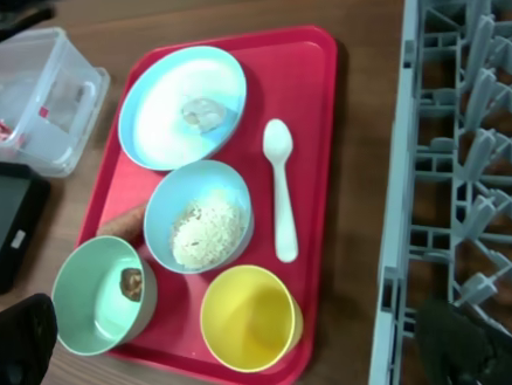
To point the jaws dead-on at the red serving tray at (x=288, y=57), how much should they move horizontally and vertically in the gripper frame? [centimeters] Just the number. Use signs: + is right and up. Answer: [+6.3, +0.7]
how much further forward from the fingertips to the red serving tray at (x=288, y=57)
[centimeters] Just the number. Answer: 42.6
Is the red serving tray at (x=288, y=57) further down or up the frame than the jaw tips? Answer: up
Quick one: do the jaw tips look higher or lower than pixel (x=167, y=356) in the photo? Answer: higher
